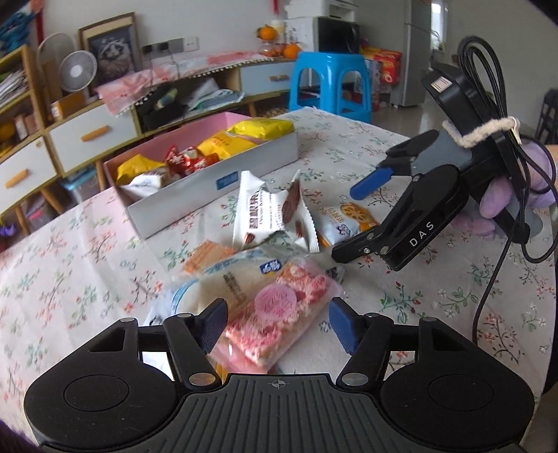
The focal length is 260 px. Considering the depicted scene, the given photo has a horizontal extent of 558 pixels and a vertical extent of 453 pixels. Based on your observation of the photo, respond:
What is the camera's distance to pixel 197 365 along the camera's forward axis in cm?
6.6

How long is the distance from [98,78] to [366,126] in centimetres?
120.3

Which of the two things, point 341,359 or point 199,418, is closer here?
point 199,418

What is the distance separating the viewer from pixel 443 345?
0.247ft

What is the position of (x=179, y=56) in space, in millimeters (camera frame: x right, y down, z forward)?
(-531, -977, 1051)

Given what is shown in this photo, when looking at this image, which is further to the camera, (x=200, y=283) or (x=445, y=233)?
(x=445, y=233)

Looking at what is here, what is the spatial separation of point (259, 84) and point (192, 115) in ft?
1.323

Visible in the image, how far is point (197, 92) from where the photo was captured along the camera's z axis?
104.9 cm

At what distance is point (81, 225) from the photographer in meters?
0.299

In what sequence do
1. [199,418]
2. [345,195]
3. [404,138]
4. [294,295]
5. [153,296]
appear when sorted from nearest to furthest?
[199,418] < [294,295] < [153,296] < [345,195] < [404,138]

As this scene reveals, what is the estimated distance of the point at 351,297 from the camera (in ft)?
0.668

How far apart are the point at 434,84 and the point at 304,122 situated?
1.380 feet

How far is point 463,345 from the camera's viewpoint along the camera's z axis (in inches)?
2.66

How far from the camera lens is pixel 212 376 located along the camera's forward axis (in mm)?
62

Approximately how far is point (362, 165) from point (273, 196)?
0.694 feet

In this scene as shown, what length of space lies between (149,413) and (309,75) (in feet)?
5.437

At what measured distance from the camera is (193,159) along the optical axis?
35.1 cm

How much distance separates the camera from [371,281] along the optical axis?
8.32 inches

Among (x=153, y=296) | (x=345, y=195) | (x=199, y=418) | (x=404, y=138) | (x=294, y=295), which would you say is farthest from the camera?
(x=404, y=138)

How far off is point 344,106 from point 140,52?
1150 millimetres

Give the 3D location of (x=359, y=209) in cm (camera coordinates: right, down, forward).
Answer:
(8.6, -3.4, 27.1)

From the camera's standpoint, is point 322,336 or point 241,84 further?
point 241,84

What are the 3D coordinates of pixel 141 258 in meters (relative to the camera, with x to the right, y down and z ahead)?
(-0.148, 0.019, 0.251)
